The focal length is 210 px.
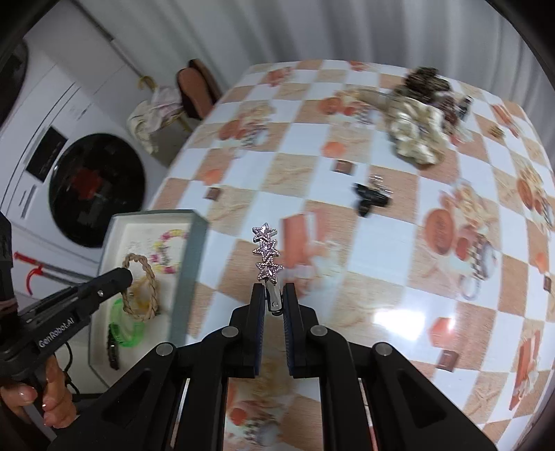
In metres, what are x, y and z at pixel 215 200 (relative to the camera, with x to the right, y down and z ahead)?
(-0.078, -0.050, 0.286)

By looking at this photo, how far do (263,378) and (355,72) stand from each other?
0.527 m

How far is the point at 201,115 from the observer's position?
2.288 feet

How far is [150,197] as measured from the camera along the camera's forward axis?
36.92 inches

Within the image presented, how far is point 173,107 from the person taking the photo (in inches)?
26.55

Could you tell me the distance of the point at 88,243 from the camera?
67.6 cm

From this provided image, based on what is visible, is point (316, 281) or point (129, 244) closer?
point (316, 281)

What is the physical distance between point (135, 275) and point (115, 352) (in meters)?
0.143

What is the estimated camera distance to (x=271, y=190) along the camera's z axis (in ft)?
0.862

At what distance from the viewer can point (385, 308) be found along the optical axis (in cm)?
17.3

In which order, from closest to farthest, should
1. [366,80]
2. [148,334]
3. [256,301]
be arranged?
[256,301], [148,334], [366,80]

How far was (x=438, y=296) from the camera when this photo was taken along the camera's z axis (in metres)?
0.156

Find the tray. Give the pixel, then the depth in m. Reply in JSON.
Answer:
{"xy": [194, 264], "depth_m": 0.246}

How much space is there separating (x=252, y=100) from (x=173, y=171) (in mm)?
207

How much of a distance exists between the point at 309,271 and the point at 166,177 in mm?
305

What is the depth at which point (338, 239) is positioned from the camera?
0.213 metres

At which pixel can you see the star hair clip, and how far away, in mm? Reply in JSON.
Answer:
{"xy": [267, 253], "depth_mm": 143}

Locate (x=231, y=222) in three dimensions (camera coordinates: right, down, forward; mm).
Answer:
(-51, -18, 265)

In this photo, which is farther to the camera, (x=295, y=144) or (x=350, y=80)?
(x=350, y=80)
